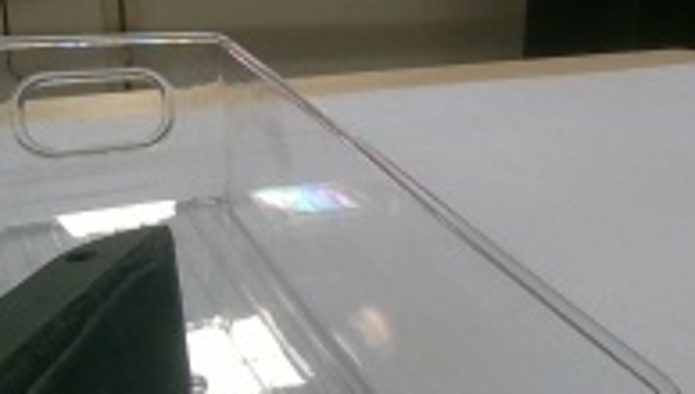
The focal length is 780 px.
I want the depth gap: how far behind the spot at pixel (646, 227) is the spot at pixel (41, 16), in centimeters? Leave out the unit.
112
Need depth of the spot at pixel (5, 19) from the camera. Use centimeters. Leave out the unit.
145
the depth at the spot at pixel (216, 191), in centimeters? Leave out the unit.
35
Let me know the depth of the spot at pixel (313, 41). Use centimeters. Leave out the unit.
172
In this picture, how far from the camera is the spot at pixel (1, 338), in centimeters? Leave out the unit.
7
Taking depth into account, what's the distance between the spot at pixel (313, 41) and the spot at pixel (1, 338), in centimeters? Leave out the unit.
168
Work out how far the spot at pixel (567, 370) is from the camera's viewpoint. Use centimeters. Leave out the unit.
15
